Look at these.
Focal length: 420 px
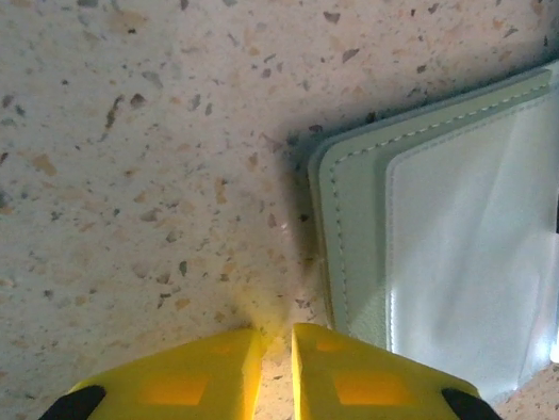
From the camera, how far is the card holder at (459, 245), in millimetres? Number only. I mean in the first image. 99
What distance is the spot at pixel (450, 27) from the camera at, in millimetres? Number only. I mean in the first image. 82
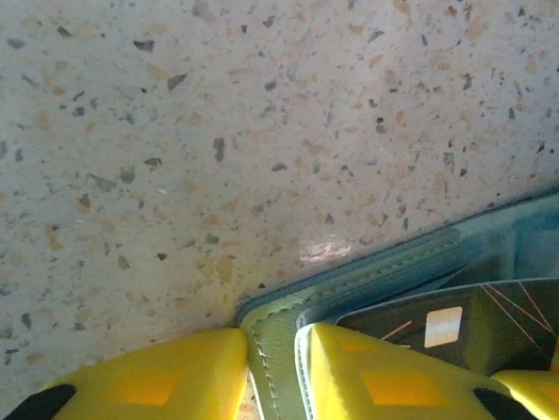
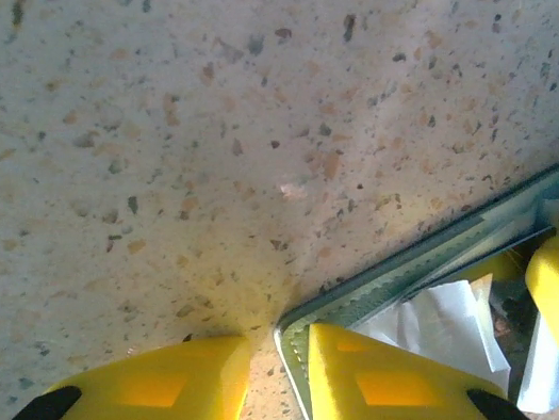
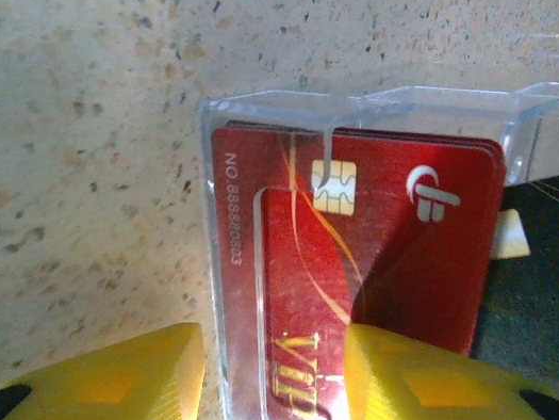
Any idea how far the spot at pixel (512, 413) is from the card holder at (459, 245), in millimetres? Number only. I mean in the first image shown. 99
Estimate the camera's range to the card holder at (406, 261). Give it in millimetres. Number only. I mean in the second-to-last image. 99
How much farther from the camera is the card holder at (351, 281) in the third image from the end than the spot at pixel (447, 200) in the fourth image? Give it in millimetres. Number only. 21
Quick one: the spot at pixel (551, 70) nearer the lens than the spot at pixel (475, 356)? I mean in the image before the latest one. yes
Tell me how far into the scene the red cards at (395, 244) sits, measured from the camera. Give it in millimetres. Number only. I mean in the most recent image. 82
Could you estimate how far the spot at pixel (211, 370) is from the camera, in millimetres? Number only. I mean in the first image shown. 70
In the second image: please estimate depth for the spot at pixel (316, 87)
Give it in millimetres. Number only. 80
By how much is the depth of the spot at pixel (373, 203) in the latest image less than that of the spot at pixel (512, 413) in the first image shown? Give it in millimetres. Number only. 78
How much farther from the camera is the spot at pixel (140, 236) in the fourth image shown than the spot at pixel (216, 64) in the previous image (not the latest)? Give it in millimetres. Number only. 24
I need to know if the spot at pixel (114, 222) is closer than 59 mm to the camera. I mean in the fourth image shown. no
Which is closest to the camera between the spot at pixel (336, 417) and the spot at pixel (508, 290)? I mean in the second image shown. spot at pixel (336, 417)
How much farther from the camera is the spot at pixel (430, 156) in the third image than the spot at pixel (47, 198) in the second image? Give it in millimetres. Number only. 22
